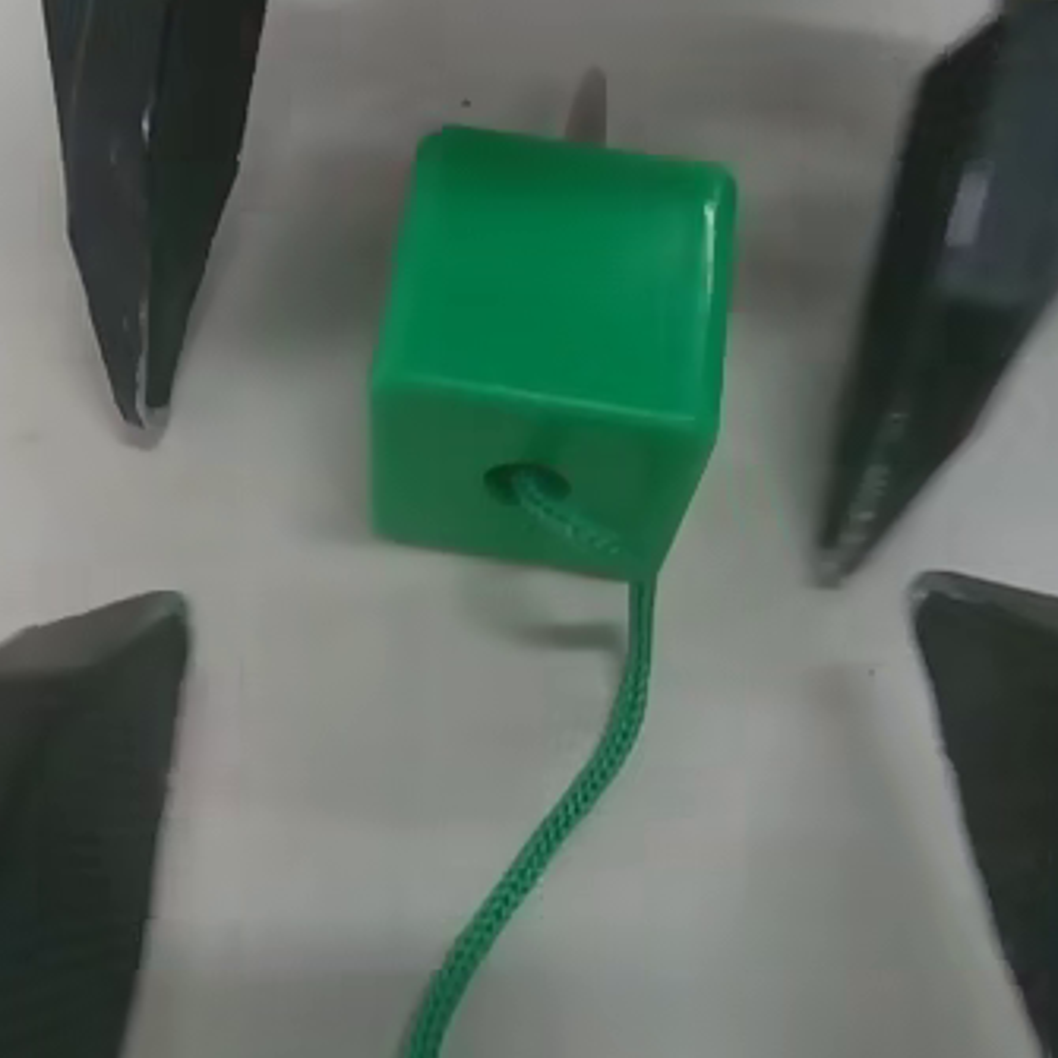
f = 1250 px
true width of the cube seen at (551,339) (cm)	2.8
the cube seen at (551,339) z distance from camera (cm)	10.0
